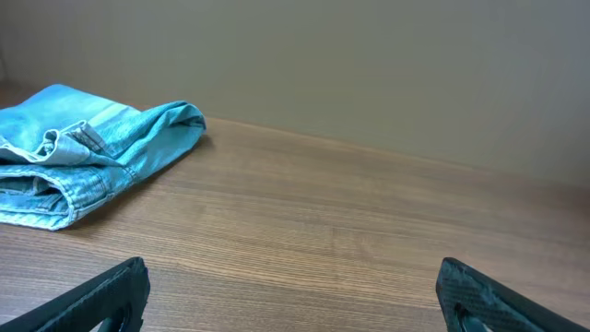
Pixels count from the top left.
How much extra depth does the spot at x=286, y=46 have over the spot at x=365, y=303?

Around 244 mm, I think.

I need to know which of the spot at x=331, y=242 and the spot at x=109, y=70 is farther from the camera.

Farther: the spot at x=109, y=70

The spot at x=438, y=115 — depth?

It's roughly 603 mm from the lens.

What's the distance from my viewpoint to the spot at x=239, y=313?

About 262 mm from the camera.

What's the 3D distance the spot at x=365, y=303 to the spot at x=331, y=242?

Straight line: 85 mm.

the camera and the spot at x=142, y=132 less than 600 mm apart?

Yes

